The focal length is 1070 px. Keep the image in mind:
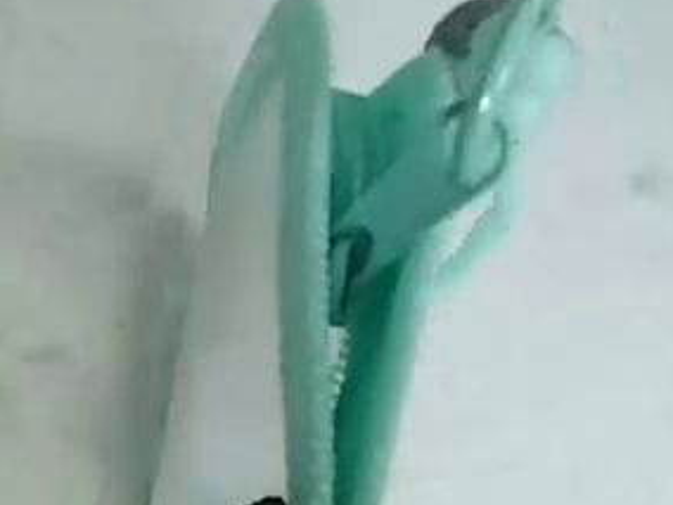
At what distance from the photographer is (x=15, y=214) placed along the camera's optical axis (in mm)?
318

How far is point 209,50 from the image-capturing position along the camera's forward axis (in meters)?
0.349

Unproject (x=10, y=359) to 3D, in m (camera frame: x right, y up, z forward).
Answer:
(-0.094, -0.031, 0.311)

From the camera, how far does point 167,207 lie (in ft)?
1.101

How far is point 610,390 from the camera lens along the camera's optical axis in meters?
0.391

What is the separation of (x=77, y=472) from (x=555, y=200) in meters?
0.195

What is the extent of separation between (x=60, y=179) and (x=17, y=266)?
29 millimetres

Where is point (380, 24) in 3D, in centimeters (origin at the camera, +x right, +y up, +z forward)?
(1.5, 7.7, 37.4)

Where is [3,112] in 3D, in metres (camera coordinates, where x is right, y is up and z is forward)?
(-0.097, 0.040, 0.321)

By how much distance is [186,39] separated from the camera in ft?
1.137

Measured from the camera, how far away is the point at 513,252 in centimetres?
38.3

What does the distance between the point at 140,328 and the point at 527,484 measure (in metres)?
0.148

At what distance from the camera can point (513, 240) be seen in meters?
0.383

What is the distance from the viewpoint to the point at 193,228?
1.108ft

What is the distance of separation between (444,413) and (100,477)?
0.387ft

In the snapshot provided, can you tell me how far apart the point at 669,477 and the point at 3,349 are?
245mm

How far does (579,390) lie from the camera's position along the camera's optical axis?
1.265ft
